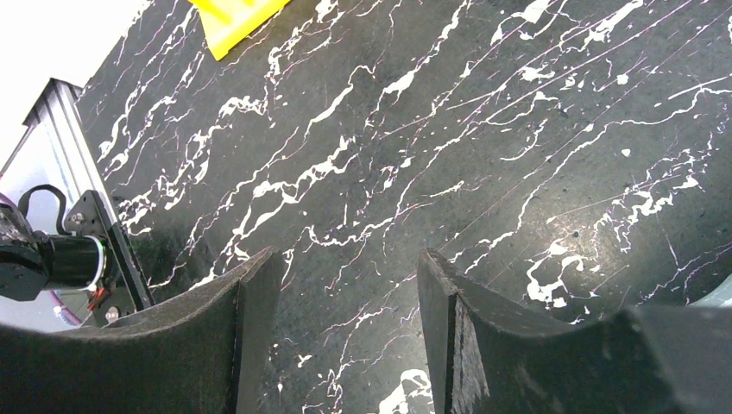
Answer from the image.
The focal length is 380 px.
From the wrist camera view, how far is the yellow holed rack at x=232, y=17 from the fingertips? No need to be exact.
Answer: 14 inches.
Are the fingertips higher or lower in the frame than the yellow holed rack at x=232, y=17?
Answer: Lower.
